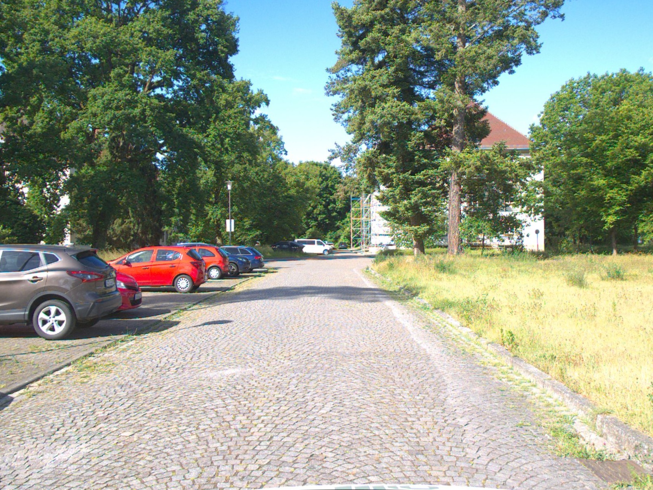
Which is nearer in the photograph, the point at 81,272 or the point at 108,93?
the point at 81,272

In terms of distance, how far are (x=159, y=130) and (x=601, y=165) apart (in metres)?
33.3

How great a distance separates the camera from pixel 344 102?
4327 centimetres

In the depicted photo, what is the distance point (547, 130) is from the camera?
68741mm

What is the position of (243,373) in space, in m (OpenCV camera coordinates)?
(-1.05, 1.53, 8.32)

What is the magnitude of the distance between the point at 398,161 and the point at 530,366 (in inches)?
1451

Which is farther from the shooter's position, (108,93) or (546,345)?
(108,93)

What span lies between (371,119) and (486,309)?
2915 cm

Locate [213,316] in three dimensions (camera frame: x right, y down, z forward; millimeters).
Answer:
(-2488, 1503, 14677)

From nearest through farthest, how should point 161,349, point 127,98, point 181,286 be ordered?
1. point 161,349
2. point 181,286
3. point 127,98

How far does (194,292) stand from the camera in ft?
74.2

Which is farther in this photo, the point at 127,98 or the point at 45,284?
the point at 127,98

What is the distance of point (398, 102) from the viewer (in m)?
43.2

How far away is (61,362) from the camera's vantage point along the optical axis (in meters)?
9.46

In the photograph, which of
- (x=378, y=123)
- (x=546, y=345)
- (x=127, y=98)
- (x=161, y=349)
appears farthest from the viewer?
(x=127, y=98)

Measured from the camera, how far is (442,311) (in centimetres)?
1448

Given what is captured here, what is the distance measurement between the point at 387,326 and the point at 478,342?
2266mm

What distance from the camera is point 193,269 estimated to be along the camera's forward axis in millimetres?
22061

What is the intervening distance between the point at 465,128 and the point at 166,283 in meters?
29.1

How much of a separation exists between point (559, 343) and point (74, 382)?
6.39m

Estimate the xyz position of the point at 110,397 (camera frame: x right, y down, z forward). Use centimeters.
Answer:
(-228, 154, 708)

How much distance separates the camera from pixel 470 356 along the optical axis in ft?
30.7

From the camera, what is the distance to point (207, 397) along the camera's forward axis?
6.89 meters
